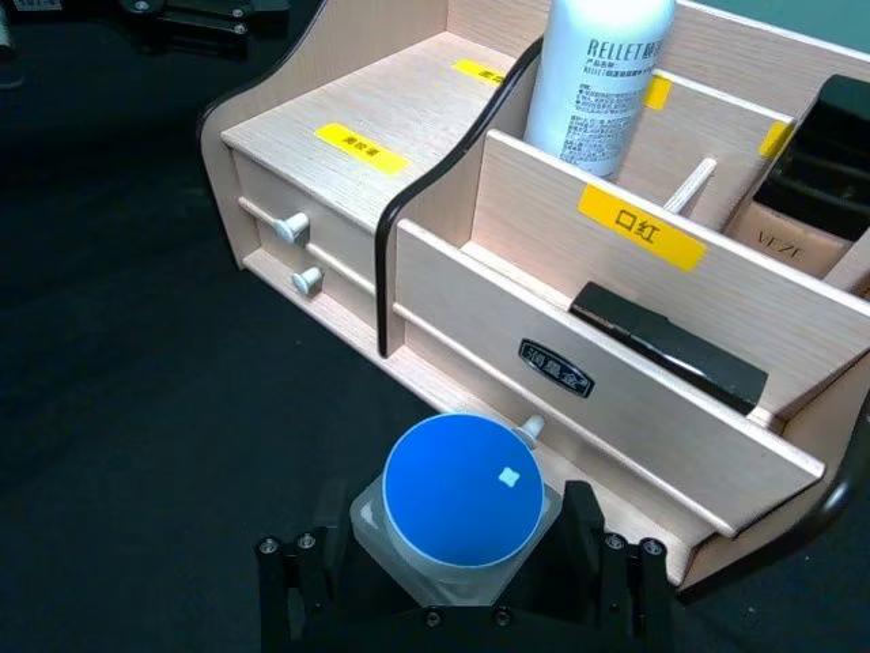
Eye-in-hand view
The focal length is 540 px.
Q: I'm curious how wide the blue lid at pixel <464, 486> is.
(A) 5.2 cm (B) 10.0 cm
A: (A) 5.2 cm
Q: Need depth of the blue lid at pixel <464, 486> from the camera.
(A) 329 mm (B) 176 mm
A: (B) 176 mm
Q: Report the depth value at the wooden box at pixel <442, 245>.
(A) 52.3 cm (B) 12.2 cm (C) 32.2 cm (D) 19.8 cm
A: (D) 19.8 cm
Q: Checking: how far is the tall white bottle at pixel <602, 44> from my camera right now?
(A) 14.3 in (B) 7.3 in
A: (B) 7.3 in
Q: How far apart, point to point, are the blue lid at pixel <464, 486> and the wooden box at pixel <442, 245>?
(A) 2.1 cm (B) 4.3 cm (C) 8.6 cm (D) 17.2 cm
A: (C) 8.6 cm
